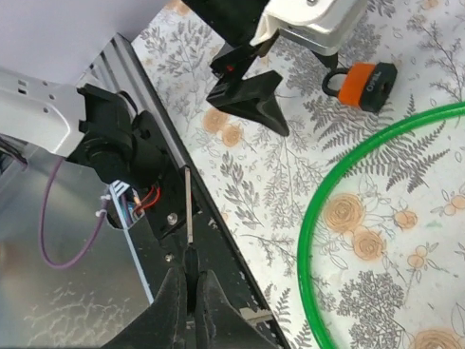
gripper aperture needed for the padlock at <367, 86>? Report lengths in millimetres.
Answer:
Around 43 millimeters.
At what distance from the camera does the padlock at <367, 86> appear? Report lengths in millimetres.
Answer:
Around 394 millimeters.
